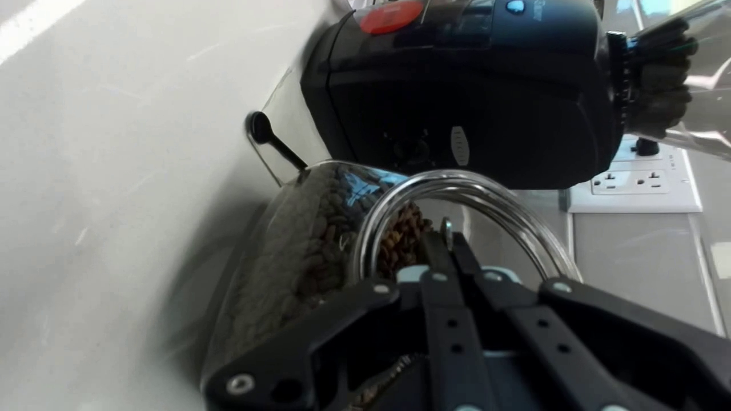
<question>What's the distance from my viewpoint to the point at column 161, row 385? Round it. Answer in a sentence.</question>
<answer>The camera is 22 cm from the point at column 161, row 385.</answer>
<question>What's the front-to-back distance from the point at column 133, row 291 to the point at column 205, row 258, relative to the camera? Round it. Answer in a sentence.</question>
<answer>The point at column 205, row 258 is 4 cm farther back.</answer>
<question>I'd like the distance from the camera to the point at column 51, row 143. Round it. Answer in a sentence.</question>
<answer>It's roughly 17 cm from the lens.</answer>
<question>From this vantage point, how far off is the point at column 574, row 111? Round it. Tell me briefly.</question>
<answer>29 cm, roughly.</answer>
